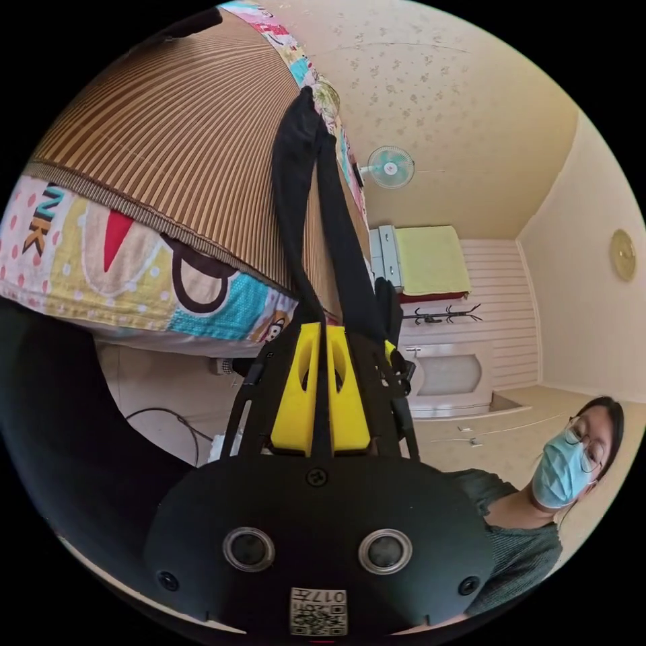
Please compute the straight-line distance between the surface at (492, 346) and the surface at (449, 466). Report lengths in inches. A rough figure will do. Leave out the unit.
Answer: 83
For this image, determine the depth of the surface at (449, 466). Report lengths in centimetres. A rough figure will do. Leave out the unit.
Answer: 73
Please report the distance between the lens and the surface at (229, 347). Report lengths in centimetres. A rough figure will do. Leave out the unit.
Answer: 27
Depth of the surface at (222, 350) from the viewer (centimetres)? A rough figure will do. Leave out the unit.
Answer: 28
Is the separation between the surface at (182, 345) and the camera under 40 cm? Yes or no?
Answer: Yes
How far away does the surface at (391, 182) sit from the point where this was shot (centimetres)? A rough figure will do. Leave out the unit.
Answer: 120
